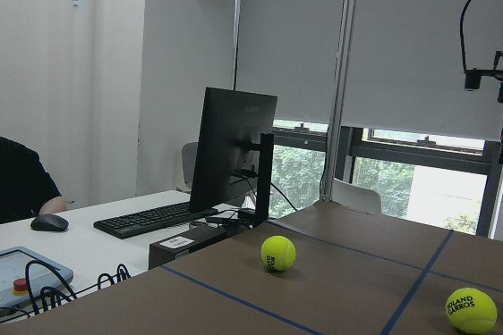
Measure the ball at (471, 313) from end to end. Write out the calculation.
True size ~ 6.7 cm
Endpoints: (471, 288), (471, 333)
Apparent size = 333 - 288 = 45 px
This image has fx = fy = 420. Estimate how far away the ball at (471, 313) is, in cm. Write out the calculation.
Depth = focal length * true size / apparent size = 420 * 6.7 / 45 = 62.5 cm
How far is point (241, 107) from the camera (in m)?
1.162
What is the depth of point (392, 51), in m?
2.460
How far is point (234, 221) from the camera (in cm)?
128.9
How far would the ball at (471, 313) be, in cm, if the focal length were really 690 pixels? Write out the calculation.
Depth = focal length * true size / apparent size = 690 * 6.7 / 45 = 102.7 cm
